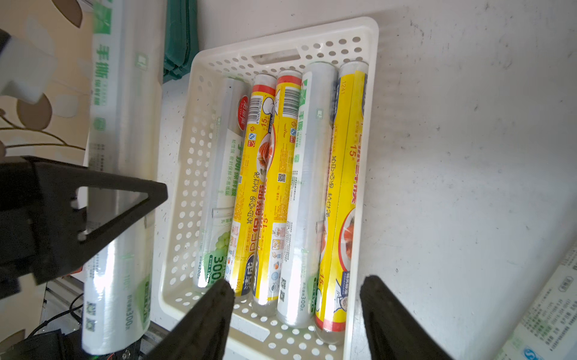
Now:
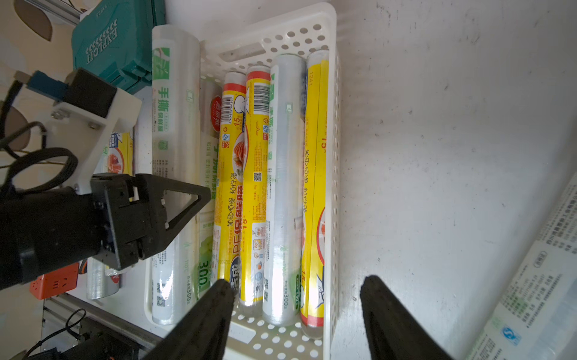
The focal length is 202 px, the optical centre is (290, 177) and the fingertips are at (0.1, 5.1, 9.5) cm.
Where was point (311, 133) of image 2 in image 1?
[339, 140]
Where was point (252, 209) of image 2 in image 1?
[274, 209]
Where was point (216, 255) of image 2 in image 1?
[233, 251]
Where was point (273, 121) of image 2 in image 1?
[302, 125]
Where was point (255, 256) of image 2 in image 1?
[273, 255]
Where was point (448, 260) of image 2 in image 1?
[467, 277]
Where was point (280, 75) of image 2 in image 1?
[313, 81]
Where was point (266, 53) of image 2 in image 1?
[300, 59]
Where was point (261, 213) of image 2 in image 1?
[283, 214]
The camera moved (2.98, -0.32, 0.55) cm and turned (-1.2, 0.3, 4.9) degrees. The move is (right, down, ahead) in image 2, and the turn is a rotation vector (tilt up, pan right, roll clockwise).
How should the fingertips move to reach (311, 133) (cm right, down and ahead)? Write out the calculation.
Same point in image 1: (339, 140)
Lens distortion: small
Corrected for the turn = (339, 140) rotated by (1.2, -0.3, -4.9) degrees = (335, 132)
Parallax in x = 335 - 311 = 24 px
Pixels from centre = 335 - 290 = 45 px
Depth = (focal length * move right - pixels from centre * move ahead) / parallax = (202 * 2.98 - 45 * 0.55) / 24 = (601.96 - 24.75) / 24 = 577.21 / 24 = 24.1 cm
Right of the camera: about 2.5 cm
Down from the camera: about -4.8 cm
Offset = (right, down, depth) - fingertips = (2.5, -4.8, 24.1) - (0.1, 5.1, 9.5) = (2.4, -9.9, 14.6) cm
Between the fingers? no
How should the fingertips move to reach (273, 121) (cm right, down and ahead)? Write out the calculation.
Same point in image 1: (302, 125)
Lens distortion: small
Corrected for the turn = (302, 125) rotated by (1.2, -0.3, -4.9) degrees = (296, 120)
Parallax in x = 296 - 273 = 23 px
Pixels from centre = 296 - 290 = 6 px
Depth = (focal length * move right - pixels from centre * move ahead) / parallax = (202 * 2.98 - 6 * 0.55) / 23 = (601.96 - 3.3) / 23 = 598.66 / 23 = 26.0 cm
Right of the camera: about -2.2 cm
Down from the camera: about -6.7 cm
Offset = (right, down, depth) - fingertips = (-2.2, -6.7, 26.0) - (0.1, 5.1, 9.5) = (-2.3, -11.8, 16.5) cm
Between the fingers? no
